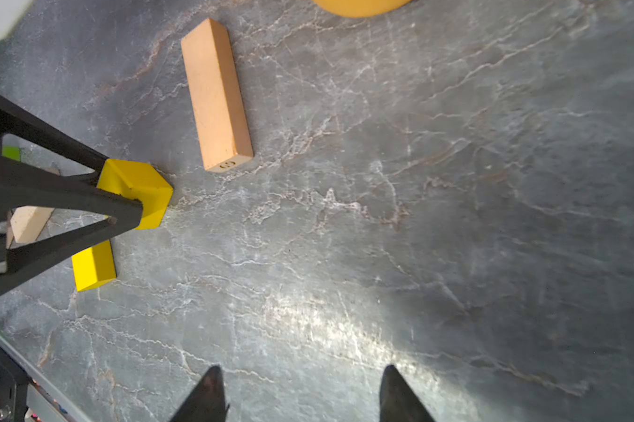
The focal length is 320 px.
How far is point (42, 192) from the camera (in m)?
0.129
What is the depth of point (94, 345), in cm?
25.1
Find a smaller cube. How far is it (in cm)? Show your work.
Pixel: (94, 262)
Edge pixels: (73, 270), (113, 261)
Size in pixels = sqrt((113 - 73)^2 + (270 - 261)^2) = 41 px
Physical size: about 3.1 cm
Distance = focal length * physical size / size in pixels = 320 * 3.1 / 41 = 24.2 cm
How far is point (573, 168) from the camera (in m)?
0.107
